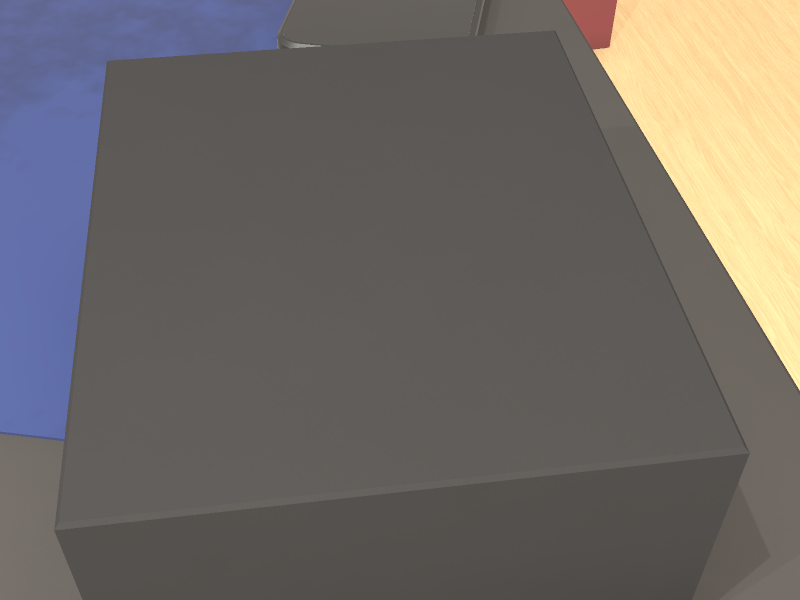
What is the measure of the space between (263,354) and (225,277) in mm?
22

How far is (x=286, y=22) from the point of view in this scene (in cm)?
36.9

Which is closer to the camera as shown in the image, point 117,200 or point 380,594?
point 380,594

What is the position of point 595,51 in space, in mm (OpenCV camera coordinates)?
(394, -501, 2119)

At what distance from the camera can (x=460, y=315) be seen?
0.637 feet

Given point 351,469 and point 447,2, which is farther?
point 447,2

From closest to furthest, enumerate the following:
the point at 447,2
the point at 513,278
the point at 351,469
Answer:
the point at 351,469, the point at 513,278, the point at 447,2

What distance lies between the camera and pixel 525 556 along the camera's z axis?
0.187m

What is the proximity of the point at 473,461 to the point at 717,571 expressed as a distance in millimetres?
85

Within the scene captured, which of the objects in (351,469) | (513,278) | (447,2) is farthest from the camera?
(447,2)

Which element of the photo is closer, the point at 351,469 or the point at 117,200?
the point at 351,469

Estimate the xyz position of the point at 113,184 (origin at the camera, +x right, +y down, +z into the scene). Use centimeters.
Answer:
(-6.0, -2.4, 22.1)

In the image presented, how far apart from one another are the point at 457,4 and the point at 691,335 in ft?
0.727

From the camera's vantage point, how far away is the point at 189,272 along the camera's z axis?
20.2 centimetres

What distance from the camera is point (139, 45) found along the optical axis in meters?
0.373

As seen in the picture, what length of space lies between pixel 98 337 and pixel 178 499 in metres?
0.040

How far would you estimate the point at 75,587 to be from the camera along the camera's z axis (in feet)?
0.731

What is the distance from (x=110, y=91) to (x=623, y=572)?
0.156 m

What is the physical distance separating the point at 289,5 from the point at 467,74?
16.4cm

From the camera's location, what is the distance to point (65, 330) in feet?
0.901

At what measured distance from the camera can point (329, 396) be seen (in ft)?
0.592

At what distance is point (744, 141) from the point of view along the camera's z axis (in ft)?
6.253

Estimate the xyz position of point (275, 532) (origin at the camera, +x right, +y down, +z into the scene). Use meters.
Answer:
(-0.020, 0.038, 0.171)
